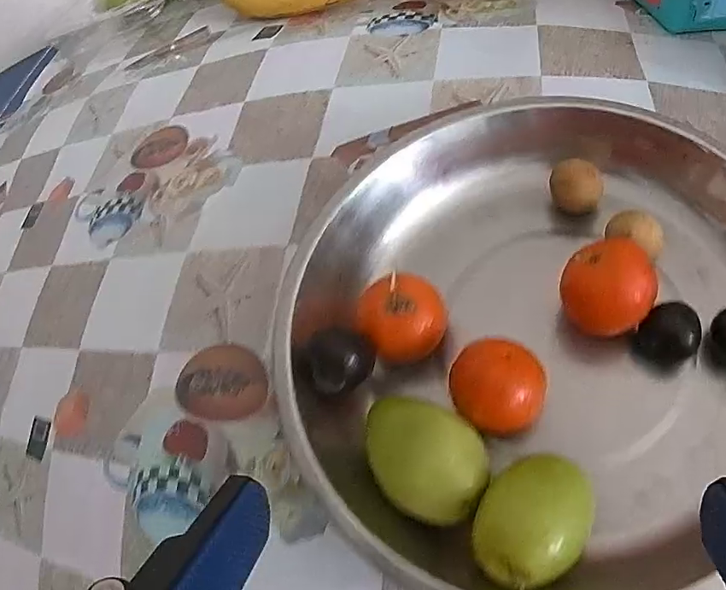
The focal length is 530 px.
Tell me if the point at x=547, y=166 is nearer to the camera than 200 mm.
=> nope
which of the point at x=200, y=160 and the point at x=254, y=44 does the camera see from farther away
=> The point at x=254, y=44 is further.
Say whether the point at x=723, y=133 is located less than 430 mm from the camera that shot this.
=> yep
